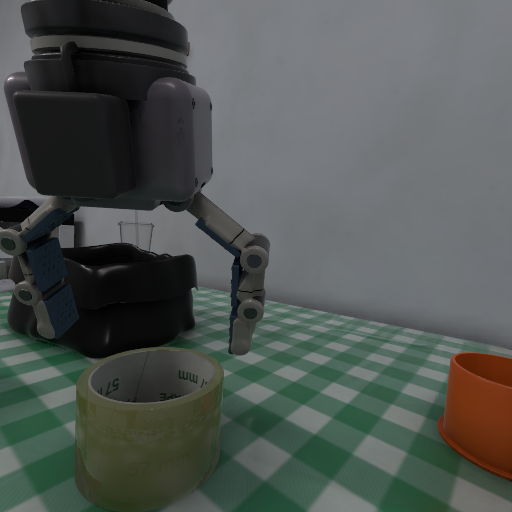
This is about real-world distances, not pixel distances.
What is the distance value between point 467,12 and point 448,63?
0.259ft

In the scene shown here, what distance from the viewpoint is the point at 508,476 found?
0.668 feet

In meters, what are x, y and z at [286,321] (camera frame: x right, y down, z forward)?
(0.055, 0.117, 0.555)

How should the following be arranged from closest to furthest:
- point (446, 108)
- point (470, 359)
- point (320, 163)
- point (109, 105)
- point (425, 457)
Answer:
point (109, 105) → point (425, 457) → point (470, 359) → point (446, 108) → point (320, 163)

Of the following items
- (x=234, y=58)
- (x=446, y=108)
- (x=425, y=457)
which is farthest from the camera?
(x=234, y=58)

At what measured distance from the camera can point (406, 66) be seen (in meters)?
0.566

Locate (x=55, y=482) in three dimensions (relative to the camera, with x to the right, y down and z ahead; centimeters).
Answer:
(-11.7, 13.2, 18.1)

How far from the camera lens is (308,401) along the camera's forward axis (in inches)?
11.33

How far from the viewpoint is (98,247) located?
579 mm

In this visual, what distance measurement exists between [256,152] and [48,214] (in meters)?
0.652

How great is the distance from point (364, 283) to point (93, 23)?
0.594 meters

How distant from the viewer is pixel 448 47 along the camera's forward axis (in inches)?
20.82

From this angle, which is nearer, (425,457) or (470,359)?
(425,457)

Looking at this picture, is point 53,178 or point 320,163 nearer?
point 53,178

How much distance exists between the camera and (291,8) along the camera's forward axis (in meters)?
0.696

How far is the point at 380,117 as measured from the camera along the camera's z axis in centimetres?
59.4

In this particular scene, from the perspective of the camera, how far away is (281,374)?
13.41 inches

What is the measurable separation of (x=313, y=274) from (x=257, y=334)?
25.4 centimetres

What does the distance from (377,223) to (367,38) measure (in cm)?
36.1

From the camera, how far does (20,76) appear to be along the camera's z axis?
0.401 ft

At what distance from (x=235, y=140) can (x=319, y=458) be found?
2.403 ft

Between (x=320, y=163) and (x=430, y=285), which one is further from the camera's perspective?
(x=320, y=163)

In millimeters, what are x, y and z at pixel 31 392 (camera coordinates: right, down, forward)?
(-199, 121, 275)
